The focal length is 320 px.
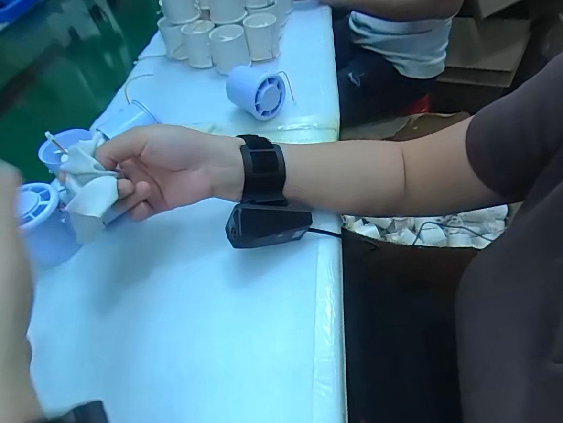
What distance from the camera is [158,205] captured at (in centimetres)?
27.2

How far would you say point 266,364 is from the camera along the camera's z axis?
9.29 inches

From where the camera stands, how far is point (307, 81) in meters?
0.454

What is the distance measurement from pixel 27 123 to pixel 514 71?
6.486 ft

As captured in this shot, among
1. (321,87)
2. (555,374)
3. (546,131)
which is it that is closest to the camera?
(555,374)

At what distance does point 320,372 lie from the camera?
232mm

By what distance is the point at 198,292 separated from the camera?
27.5 cm

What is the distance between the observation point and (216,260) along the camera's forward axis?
0.291 m

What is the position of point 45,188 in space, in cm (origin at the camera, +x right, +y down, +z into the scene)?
(-21.0, -2.0, 28.7)

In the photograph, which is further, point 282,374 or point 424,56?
point 424,56

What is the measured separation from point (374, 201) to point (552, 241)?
14.2 centimetres

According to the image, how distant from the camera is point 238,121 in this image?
1.309 feet

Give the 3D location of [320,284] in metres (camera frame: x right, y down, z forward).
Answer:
(0.033, 0.061, 0.271)

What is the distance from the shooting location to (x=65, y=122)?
4.325 feet

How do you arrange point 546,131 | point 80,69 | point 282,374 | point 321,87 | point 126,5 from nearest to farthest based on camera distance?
point 546,131, point 282,374, point 321,87, point 126,5, point 80,69

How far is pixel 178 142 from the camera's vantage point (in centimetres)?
23.9

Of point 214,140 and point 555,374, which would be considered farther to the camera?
point 214,140

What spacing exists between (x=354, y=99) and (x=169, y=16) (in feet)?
1.608

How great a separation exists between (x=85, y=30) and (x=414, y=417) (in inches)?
51.95

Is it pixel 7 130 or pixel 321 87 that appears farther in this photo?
pixel 7 130

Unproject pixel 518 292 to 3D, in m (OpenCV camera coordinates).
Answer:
(0.141, 0.048, 0.189)

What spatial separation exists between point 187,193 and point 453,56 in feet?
4.638

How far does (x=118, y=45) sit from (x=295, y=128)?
1.053m
